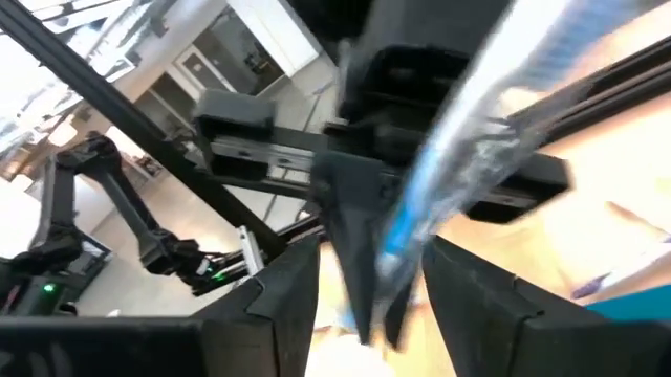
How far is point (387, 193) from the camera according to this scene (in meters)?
0.142

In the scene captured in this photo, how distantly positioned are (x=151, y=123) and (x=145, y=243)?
1.062 feet

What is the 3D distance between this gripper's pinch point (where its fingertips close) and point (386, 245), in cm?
2.7

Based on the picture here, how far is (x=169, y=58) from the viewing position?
4.838 metres

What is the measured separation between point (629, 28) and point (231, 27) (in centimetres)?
516.4

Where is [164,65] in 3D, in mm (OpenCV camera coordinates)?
(-2483, -1814, 4867)

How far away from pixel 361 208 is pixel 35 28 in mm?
531

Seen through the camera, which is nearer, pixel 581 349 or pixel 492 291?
pixel 581 349

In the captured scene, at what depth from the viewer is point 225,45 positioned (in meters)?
4.888

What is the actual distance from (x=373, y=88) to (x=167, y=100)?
5654 millimetres

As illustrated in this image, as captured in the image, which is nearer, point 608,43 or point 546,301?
point 546,301

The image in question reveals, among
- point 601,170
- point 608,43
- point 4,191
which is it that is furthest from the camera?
point 4,191

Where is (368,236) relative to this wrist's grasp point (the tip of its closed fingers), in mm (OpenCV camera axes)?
(2, 0, 28)

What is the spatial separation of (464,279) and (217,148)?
12.2cm

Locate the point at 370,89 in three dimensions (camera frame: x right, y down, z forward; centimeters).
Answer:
(1.4, -4.3, 14.2)

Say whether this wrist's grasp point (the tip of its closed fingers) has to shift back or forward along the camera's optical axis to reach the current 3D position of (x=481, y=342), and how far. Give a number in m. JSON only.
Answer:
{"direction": "back", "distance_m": 0.039}

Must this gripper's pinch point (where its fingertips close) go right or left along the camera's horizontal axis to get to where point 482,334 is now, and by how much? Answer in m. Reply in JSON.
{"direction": "right", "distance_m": 0.020}

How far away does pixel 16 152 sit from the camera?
4.387 meters

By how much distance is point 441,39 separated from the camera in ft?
0.374

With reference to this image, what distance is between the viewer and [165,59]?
483.7 cm

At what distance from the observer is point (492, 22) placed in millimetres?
115

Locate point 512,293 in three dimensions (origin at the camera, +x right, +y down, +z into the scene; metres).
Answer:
(0.034, 0.020, 0.065)

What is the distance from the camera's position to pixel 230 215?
59.0cm

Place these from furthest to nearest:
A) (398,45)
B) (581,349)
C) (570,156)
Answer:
1. (570,156)
2. (398,45)
3. (581,349)

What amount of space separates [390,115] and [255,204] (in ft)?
10.545

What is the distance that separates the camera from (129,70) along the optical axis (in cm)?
480.5

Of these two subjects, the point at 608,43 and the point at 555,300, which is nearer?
the point at 555,300
